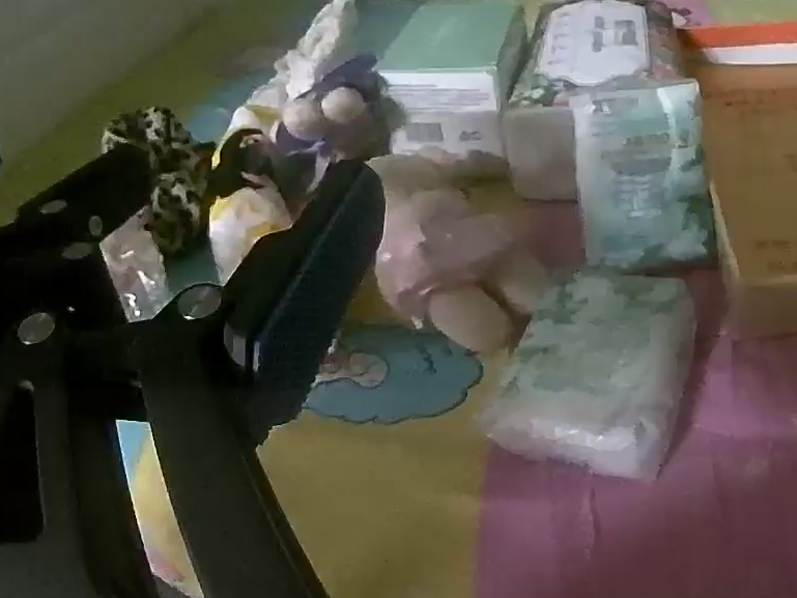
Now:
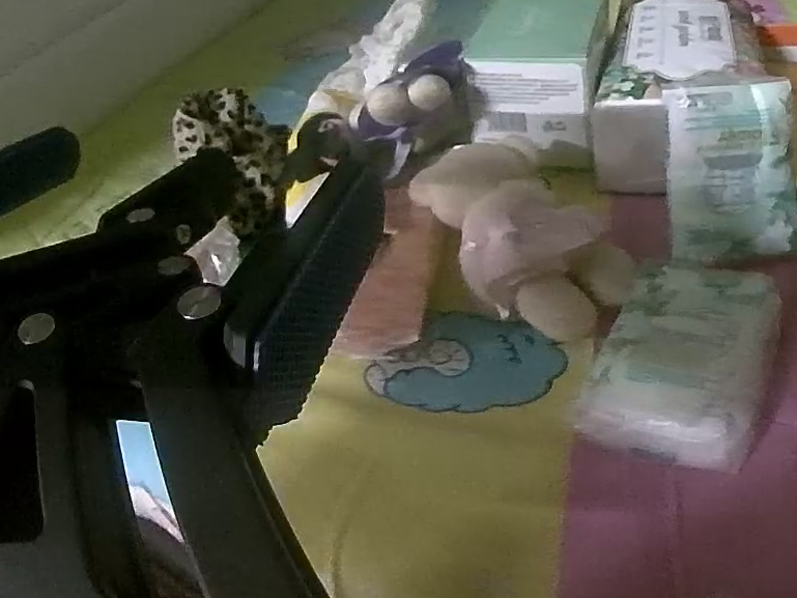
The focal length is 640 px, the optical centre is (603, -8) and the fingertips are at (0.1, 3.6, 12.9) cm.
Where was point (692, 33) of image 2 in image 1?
[607, 38]
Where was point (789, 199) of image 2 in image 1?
[702, 203]
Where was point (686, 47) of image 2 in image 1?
[599, 52]
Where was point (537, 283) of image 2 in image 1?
[449, 293]
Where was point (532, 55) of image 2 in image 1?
[444, 65]
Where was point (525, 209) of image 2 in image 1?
[437, 220]
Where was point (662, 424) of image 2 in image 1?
[573, 432]
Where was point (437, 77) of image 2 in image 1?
[351, 90]
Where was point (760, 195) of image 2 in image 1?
[670, 199]
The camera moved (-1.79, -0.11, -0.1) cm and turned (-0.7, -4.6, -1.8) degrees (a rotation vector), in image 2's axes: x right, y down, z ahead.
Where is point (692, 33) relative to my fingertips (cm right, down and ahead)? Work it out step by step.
In image 1: (607, 38)
Lens distortion: small
With the camera's turn undone = (607, 38) rotated by (0.7, 4.6, 1.8) degrees = (657, 31)
Shift in x = 657 - 692 = -35 px
Pixels from centre = 657 - 603 = 54 px
Depth = (focal length * move right - pixels from centre * move ahead) / shift = (640 * (-1.79) - 54 * (-0.1)) / (-35) = (-1145.6 - (-5.4)) / (-35) = -1140.2 / (-35) = 32.6 cm
Right of the camera = (x - centre x) * depth / focal length = (692 - 603) * 32.6 / 640 = 4.5 cm
Down from the camera = (y - centre y) * depth / focal length = (33 - (-8)) * 32.6 / 640 = 2.1 cm
Offset = (right, down, depth) - fingertips = (4.5, 2.1, 32.6) - (0.1, 3.6, 12.9) = (4.4, -1.5, 19.7) cm
Would the fingertips close on that exact spot? no
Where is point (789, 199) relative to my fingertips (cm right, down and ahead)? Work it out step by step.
In image 1: (702, 203)
Lens distortion: too large to triangulate
Depth by eye ≈ 23.5 cm
Right of the camera ≈ 7.3 cm
Down from the camera ≈ 8.1 cm
Offset = (right, down, depth) - fingertips = (7.3, 8.1, 23.5) - (0.1, 3.6, 12.9) = (7.2, 4.5, 10.6) cm
Would the fingertips close on that exact spot? no
